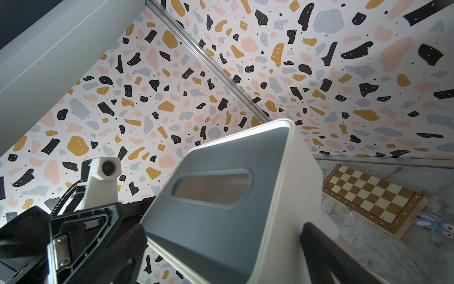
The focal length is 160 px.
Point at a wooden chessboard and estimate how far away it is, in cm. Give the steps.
Position in the image: (383, 202)
Opposite edges: (361, 215), (383, 179)
Span in the image = √((383 - 361)² + (215 - 179)²) = 42 px
Actual span ≈ 12.3 cm
Distance from the camera = focal length · actual span / span in the image = 160 · 12.3 / 42 = 46.9 cm
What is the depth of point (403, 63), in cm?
33.8
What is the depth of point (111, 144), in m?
0.58
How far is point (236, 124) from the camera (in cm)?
74.6
